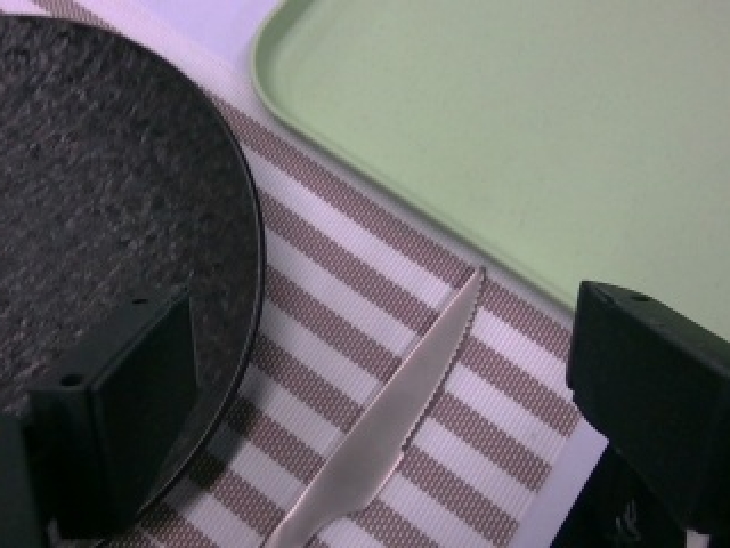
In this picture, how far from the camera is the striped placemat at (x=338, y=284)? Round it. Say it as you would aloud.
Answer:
twenty centimetres
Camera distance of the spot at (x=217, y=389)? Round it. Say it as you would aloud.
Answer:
seventeen centimetres
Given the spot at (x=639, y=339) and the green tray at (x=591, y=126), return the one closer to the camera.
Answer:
the spot at (x=639, y=339)
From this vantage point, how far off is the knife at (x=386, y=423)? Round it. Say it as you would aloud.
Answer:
nineteen centimetres
